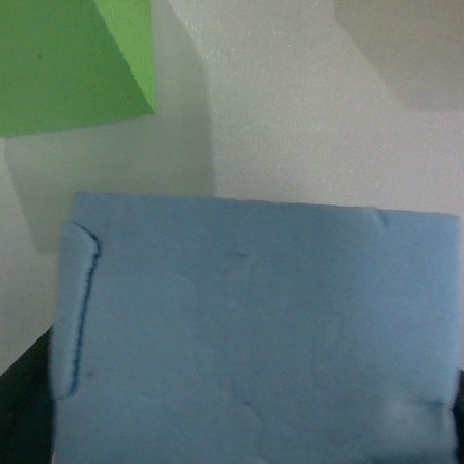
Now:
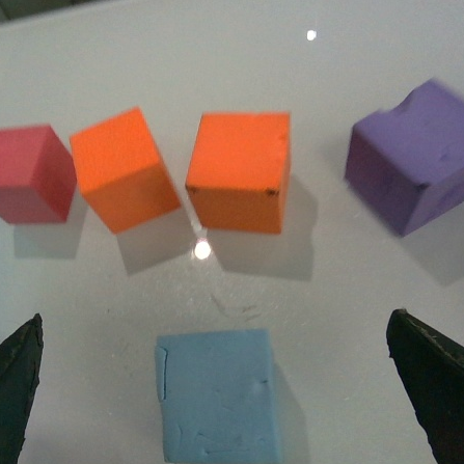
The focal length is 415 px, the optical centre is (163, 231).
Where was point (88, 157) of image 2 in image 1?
out of view
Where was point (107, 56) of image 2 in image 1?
out of view
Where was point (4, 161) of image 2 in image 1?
out of view
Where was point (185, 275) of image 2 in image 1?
out of view
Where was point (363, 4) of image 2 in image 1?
out of view
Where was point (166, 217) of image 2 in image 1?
out of view
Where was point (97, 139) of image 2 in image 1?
out of view
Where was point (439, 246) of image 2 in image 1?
out of view
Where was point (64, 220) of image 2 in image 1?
out of view
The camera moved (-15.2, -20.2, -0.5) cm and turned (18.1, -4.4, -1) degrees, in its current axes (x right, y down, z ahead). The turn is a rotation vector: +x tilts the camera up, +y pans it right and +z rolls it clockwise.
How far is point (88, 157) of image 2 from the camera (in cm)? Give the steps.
In image 1: out of view, so can't triangulate
Depth: about 30.2 cm
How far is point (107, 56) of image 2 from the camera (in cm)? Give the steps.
In image 1: out of view, so can't triangulate
Depth: about 45.5 cm
